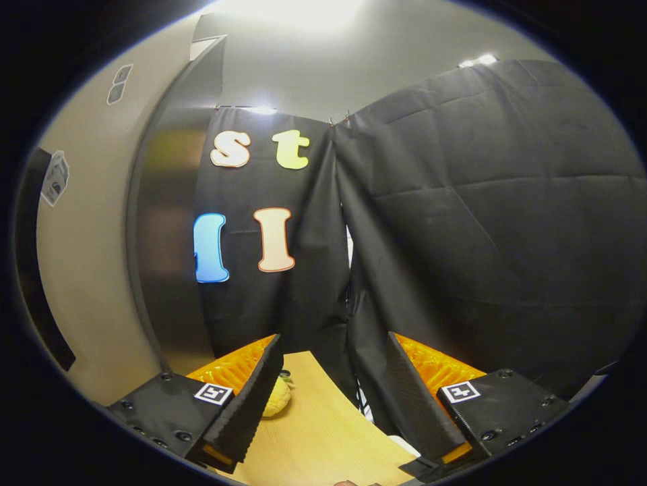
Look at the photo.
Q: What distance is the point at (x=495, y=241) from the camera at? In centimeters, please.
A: 39.4 cm.
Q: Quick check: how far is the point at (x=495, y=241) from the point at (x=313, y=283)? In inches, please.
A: 28.4 in.
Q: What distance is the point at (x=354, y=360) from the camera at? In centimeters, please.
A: 83.0 cm.
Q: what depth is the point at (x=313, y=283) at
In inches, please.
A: 36.1 in.
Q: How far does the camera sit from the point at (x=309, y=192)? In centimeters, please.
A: 96.7 cm.
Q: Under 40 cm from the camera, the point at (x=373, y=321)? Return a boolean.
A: False
